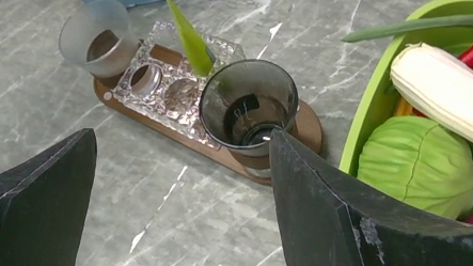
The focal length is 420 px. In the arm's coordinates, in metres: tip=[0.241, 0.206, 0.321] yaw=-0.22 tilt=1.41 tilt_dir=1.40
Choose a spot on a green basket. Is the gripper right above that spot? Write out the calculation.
Green basket: pixel (378, 100)
Going straight down, the gripper lands at: (300, 260)
Gap right in the picture ≈ 0.094 m
Gap up in the picture ≈ 0.124 m
Picture right, in the arm's axes = (cos(yaw), sin(yaw)) = (cos(-0.22), sin(-0.22)) = (0.976, -0.218)
Picture up, in the arm's axes = (-sin(yaw), cos(yaw)) = (0.218, 0.976)
Move = gap right × picture right + gap up × picture up = 0.094 × (0.976, -0.218) + 0.124 × (0.218, 0.976) = (0.119, 0.101) m
New position = tip + move = (0.241, 0.206) + (0.119, 0.101) = (0.360, 0.307) m
Length of the move = √(0.119² + 0.101²) = 0.156 m
Lined up (within 0.02 m)? 0.156 ≥ 0.02, so no
